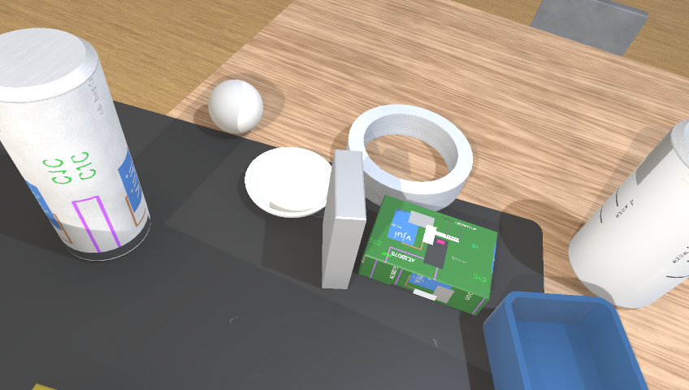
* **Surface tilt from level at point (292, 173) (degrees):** 0
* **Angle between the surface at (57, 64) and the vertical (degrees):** 90
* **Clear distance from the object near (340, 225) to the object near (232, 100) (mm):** 99
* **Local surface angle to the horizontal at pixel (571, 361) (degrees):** 0
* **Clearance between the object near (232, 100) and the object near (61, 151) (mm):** 82
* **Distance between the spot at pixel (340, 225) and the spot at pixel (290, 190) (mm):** 108
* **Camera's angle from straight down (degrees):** 40
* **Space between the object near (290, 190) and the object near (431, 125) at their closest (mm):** 14
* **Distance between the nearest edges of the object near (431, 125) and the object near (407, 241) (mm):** 8
